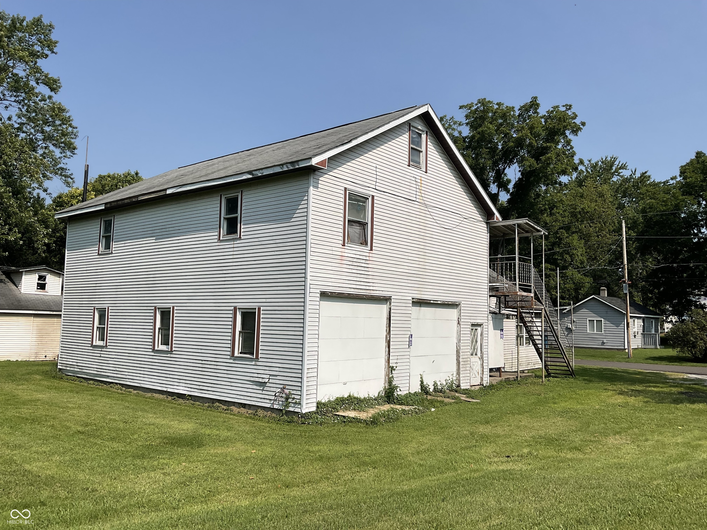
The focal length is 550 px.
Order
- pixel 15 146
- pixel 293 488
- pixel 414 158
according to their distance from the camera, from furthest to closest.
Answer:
pixel 15 146, pixel 414 158, pixel 293 488

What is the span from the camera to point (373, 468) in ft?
28.4

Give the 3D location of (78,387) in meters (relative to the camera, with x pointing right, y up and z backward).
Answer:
(-8.60, -3.83, -17.08)

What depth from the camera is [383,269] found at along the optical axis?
15180 millimetres

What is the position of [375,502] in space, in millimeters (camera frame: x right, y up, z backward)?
(274, -2927, -6746)

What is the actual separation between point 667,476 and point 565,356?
14.7 m

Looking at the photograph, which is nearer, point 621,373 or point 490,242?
point 621,373

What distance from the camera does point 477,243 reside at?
1939 cm

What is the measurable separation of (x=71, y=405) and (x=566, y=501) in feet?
38.4

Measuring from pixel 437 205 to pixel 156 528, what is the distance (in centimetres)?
1348

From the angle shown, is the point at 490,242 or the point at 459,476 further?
the point at 490,242

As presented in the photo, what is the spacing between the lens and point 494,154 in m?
41.4

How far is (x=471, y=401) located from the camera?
52.1ft

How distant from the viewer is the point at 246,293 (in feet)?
46.2

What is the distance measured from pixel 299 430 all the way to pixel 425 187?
878 centimetres

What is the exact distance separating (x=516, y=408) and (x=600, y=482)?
24.4ft

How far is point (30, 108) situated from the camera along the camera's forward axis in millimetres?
35719

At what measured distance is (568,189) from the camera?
197 ft

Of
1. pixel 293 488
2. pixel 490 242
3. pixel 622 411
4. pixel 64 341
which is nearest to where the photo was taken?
pixel 293 488

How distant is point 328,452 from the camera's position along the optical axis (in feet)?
31.6

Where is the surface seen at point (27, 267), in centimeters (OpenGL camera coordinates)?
(-1853, -15, -3103)

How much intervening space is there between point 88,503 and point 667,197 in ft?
173

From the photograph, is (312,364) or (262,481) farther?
(312,364)
